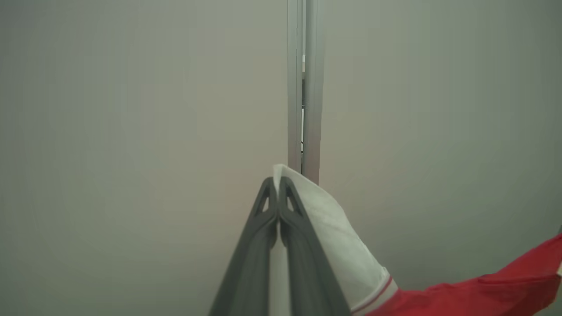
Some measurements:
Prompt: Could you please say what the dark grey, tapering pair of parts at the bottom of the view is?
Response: The gripper's fingers

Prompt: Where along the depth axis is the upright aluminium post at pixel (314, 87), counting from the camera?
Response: 44.0 cm.

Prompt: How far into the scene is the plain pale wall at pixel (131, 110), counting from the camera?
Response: 36.7 cm.

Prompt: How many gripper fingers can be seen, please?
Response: Two

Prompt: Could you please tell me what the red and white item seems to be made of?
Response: Fabric

